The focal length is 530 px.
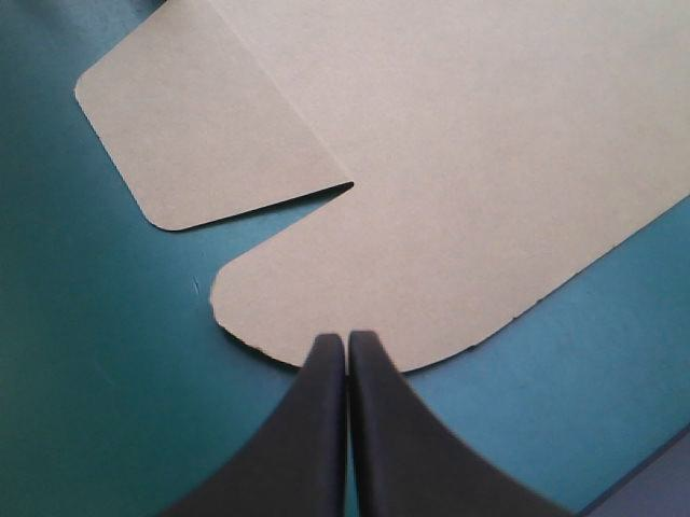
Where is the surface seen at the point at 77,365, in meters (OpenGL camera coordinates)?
(-0.112, -0.057, -0.230)

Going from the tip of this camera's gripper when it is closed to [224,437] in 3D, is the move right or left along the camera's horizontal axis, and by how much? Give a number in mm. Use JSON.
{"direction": "left", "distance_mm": 48}

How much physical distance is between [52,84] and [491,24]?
25.3 centimetres

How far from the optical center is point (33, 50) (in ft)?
1.007

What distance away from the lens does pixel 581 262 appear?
248 mm

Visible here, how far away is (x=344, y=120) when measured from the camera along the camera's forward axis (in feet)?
0.945

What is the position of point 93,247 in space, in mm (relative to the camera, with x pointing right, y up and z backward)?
(-117, -7, -254)

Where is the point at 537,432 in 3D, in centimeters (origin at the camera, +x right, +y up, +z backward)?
(7.9, -8.1, -21.6)

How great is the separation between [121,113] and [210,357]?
0.477ft

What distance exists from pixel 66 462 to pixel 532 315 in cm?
20.3

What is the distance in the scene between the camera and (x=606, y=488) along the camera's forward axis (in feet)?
0.680

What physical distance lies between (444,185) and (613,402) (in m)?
0.121

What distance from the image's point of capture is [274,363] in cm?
22.9

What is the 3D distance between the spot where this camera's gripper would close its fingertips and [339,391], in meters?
0.030

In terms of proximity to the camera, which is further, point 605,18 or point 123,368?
point 605,18

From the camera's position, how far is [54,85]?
296 millimetres

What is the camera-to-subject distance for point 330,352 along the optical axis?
10.4 centimetres

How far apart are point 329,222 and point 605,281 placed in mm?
130

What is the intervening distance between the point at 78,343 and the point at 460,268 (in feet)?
0.569

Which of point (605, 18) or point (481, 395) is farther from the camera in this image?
point (605, 18)

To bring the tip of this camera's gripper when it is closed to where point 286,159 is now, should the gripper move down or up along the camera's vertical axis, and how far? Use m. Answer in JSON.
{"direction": "up", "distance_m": 0.069}

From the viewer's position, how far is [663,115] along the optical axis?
0.288m

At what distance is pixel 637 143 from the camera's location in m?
0.280

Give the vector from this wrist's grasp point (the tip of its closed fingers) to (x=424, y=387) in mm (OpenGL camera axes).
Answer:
(33, -34, -104)
